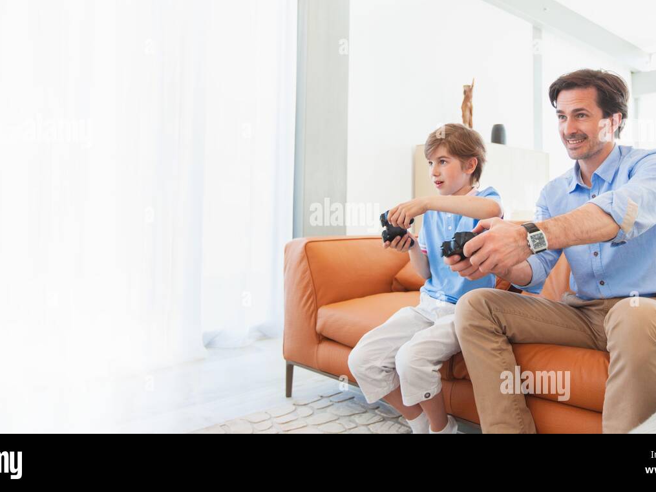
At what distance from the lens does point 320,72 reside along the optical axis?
10.8 feet

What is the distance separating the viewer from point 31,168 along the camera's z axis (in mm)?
2244

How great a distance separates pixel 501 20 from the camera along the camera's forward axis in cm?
494

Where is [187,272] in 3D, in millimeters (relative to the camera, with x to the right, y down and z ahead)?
(-746, 141, 2762)

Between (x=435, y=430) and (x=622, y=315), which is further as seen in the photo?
(x=435, y=430)

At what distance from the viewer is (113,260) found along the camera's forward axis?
8.23 ft

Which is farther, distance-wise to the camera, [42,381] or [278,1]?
[278,1]

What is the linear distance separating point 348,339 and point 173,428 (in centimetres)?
68

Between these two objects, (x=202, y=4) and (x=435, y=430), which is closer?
(x=435, y=430)

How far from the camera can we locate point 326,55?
3.32m

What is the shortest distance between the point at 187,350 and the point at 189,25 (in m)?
1.72

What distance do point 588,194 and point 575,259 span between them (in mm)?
198

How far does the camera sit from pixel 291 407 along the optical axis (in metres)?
2.00

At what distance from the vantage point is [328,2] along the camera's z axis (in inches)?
130

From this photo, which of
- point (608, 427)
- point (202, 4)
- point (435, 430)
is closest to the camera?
point (608, 427)

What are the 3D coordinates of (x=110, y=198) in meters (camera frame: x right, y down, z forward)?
(-1.04, -0.23, 2.49)

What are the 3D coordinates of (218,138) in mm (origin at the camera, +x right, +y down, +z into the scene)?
(-622, -609, 2935)

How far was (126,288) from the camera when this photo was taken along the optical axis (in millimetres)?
2549

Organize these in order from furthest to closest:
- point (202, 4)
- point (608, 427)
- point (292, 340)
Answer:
1. point (202, 4)
2. point (292, 340)
3. point (608, 427)

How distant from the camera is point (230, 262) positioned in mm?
3006

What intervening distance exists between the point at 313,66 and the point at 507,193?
6.65 feet

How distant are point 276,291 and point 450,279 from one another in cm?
175

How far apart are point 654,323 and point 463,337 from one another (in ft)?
1.45
